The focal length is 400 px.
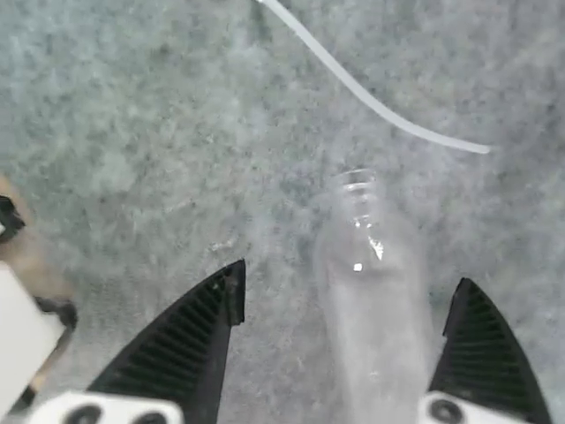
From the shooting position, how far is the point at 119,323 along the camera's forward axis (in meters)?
0.192

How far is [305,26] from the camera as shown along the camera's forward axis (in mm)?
143

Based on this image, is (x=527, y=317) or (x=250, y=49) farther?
(x=527, y=317)

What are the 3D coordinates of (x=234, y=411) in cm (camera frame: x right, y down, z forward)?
(-3.1, 10.7, 21.6)

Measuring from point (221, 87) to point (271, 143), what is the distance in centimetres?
2.8

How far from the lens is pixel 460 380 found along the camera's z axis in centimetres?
8.3

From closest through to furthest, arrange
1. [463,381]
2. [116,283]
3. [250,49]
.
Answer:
[463,381], [250,49], [116,283]

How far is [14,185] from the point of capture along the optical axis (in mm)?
164

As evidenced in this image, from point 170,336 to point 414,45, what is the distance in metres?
0.128

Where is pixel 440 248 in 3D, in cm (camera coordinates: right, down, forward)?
(6.7, 1.6, 17.9)

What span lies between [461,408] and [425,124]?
0.366 feet

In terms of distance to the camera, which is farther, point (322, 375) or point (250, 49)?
point (322, 375)

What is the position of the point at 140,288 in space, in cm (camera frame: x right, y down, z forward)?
(-6.9, 3.5, 18.4)

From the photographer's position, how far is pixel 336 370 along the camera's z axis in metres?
0.206

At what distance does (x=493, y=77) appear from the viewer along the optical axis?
0.496 feet

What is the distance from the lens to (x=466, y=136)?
0.524ft

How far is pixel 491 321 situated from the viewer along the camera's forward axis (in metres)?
0.101

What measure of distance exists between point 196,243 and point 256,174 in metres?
0.042

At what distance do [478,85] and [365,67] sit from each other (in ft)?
0.145

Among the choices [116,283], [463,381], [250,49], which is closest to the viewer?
[463,381]

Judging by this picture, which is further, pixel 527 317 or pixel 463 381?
pixel 527 317

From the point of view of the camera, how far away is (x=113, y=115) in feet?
0.504

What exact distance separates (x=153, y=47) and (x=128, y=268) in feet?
0.311
